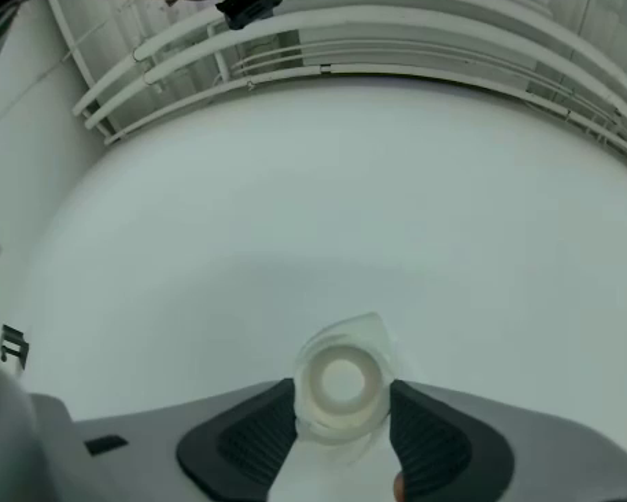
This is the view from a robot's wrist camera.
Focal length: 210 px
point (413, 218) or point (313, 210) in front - point (413, 218)
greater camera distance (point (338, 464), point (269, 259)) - point (269, 259)
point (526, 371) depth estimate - 137 mm
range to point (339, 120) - 619 mm
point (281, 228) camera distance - 336 mm
